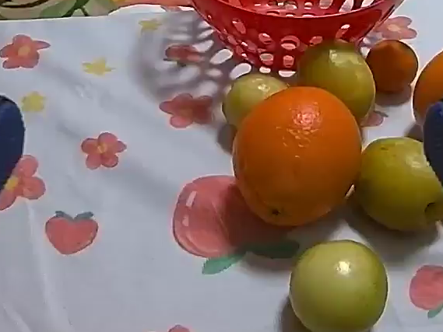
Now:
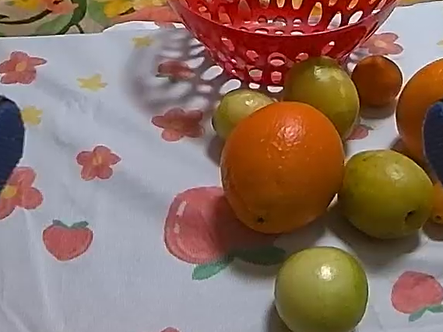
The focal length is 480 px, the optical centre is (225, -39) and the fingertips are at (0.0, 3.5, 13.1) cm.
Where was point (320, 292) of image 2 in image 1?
[337, 289]
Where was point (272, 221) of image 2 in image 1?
[287, 214]
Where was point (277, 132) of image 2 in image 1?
[293, 119]
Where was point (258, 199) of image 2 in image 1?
[272, 190]
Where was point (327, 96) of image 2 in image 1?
[343, 81]
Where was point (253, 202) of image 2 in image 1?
[267, 193]
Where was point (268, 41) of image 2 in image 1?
[280, 24]
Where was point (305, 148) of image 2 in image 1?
[322, 136]
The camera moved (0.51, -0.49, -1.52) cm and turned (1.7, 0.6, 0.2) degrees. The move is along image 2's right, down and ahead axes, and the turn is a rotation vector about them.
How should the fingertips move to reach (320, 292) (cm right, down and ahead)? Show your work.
Match in image 1: (337, 289)
Lens distortion: too large to triangulate
Depth ≈ 19.2 cm
Right of the camera ≈ 4.7 cm
Down from the camera ≈ 16.4 cm
Offset = (right, down, depth) - fingertips = (4.7, 16.4, 19.2) - (0.0, 3.5, 13.1) = (4.7, 12.9, 6.1) cm
Would the fingertips close on that exact spot? no
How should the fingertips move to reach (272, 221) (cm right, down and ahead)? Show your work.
Match in image 1: (287, 214)
Lens distortion: too large to triangulate
Depth ≈ 24.9 cm
Right of the camera ≈ 2.7 cm
Down from the camera ≈ 15.2 cm
Offset = (right, down, depth) - fingertips = (2.7, 15.2, 24.9) - (0.0, 3.5, 13.1) = (2.7, 11.7, 11.8) cm
Would the fingertips close on that exact spot? no
